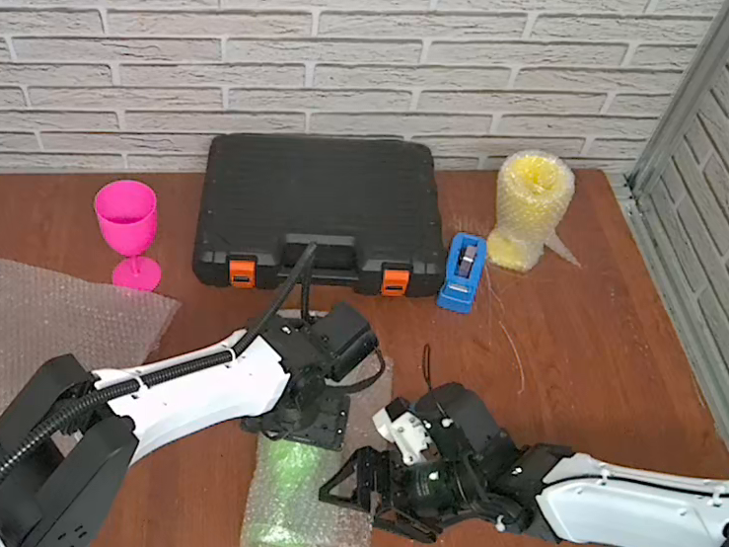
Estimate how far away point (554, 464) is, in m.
0.648
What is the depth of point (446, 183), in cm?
122.0
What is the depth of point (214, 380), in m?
0.568
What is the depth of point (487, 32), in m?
1.057
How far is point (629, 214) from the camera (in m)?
1.215
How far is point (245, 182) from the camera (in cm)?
113.1
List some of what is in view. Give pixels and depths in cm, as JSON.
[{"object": "yellow plastic wine glass", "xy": [537, 188], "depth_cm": 101.2}, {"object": "blue tape dispenser", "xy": [468, 255], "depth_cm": 105.4}, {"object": "pink plastic wine glass", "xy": [123, 206], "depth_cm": 99.1}, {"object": "black plastic tool case", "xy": [367, 216], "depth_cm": 107.3}]
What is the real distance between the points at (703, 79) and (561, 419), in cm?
55.7
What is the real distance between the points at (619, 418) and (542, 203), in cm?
30.3
